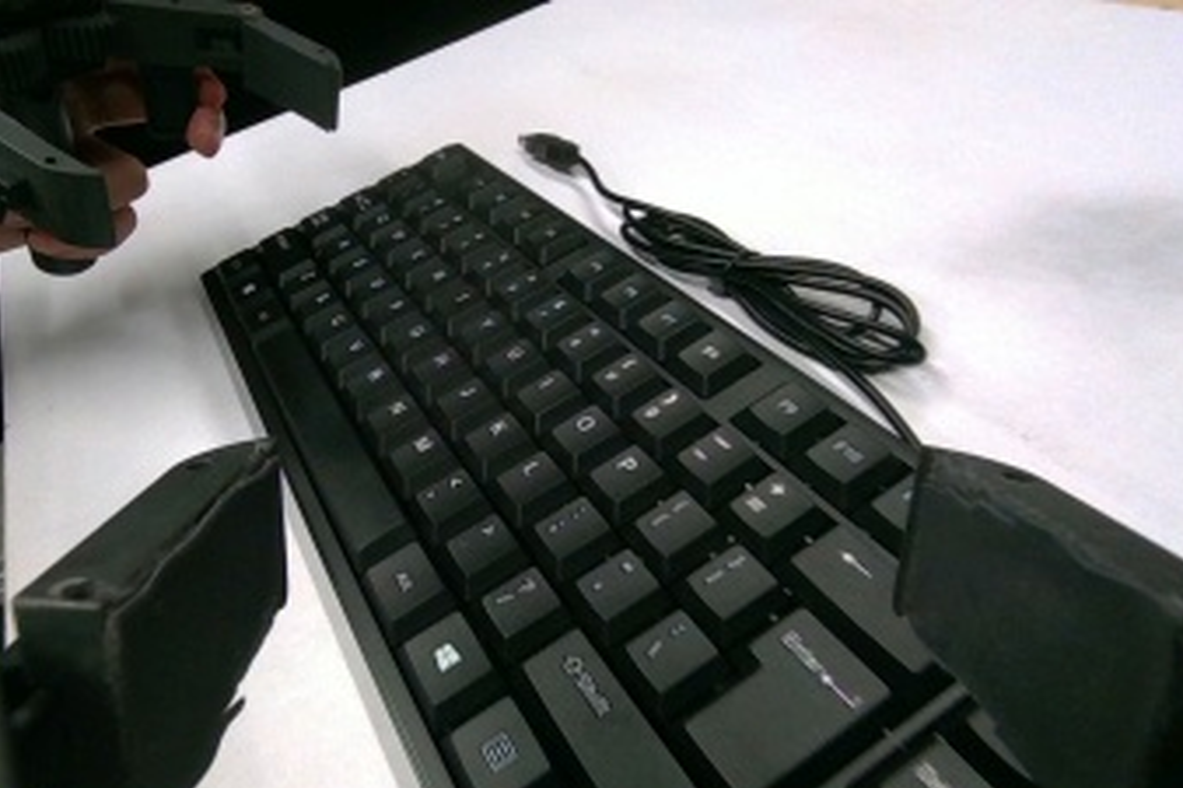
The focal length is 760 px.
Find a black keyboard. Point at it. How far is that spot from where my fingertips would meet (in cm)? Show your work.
Where the fingertips would meet: pixel (573, 464), depth: about 11.2 cm
Black keyboard: pixel (603, 502), depth: about 18.2 cm
Forward = object depth - fingertip depth = 18.2 - 11.2 = 7.0 cm
Right of the fingertips: about 1.3 cm
Down from the fingertips: about 1.3 cm
Distance = sqrt(forward^2 + right^2 + down^2) = sqrt(7.0^2 + 1.3^2 + 1.3^2) = 7.2 cm
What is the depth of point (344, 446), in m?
0.219
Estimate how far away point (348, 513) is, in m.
0.200
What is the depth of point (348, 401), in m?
0.235
